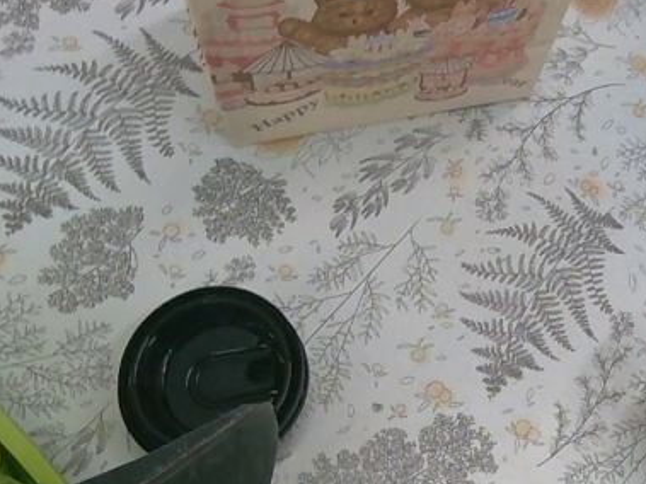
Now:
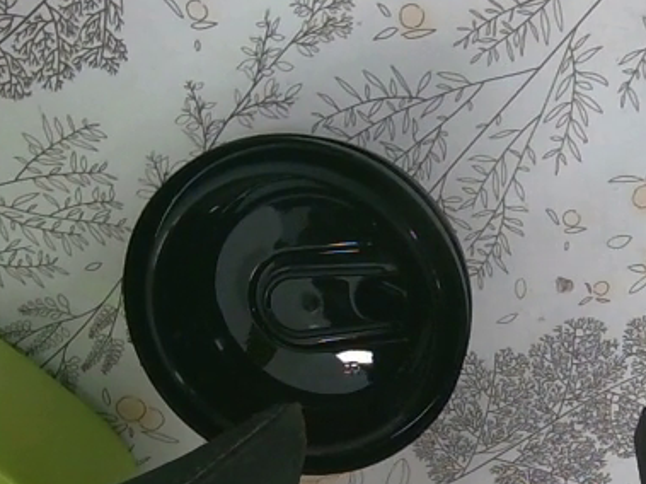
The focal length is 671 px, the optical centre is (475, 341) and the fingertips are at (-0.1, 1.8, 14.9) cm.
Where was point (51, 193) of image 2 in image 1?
[72, 361]
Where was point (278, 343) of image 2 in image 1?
[204, 408]
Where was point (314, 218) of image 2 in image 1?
[226, 335]
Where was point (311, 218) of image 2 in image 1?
[224, 335]
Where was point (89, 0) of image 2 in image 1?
[120, 267]
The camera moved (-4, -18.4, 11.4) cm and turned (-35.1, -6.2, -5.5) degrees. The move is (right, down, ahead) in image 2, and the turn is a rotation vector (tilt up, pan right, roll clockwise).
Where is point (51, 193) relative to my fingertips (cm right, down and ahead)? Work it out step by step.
Same point in image 1: (72, 361)
Lens distortion: small
Without the rotation = (72, 361) rotated by (35.1, 6.2, 5.5) degrees = (117, -133)
Shift in y = -133 - 193 = -326 px
Pixels from centre = -133 - 341 = -474 px
Depth = (focal length × move down - pixels from centre × move ahead) / shift = (671 × (-18.4) - (-474) × 11.4) / (-326) = (-12346.4 - (-5403.6)) / (-326) = -6942.8 / (-326) = 21.3 cm
Right of the camera ≈ -13.7 cm
Down from the camera ≈ -4.8 cm
From the fingertips = (right, down, depth) - fingertips = (-13.7, -4.8, 21.3) - (-0.1, 1.8, 14.9) = (-13.6, -6.6, 6.4) cm
Between the fingers? no
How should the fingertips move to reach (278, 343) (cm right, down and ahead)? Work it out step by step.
Same point in image 1: (204, 408)
Lens distortion: small
Without the rotation = (204, 408) rotated by (35.1, 6.2, 5.5) degrees = (269, -59)
Shift in y = -59 - 343 = -402 px
Pixels from centre = -59 - 341 = -400 px
Depth = (focal length × move down - pixels from centre × move ahead) / shift = (671 × (-18.4) - (-400) × 11.4) / (-402) = (-12346.4 - (-4560)) / (-402) = -7786.4 / (-402) = 19.4 cm
Right of the camera = (x - centre x) × depth / focal length = (278 - 475) × 19.4 / 671 = -5.7 cm
Down from the camera = (y - centre y) × depth / focal length = (343 - 341) × 19.4 / 671 = 0.1 cm
From the fingertips = (right, down, depth) - fingertips = (-5.7, 0.1, 19.4) - (-0.1, 1.8, 14.9) = (-5.6, -1.7, 4.5) cm
Between the fingers? no
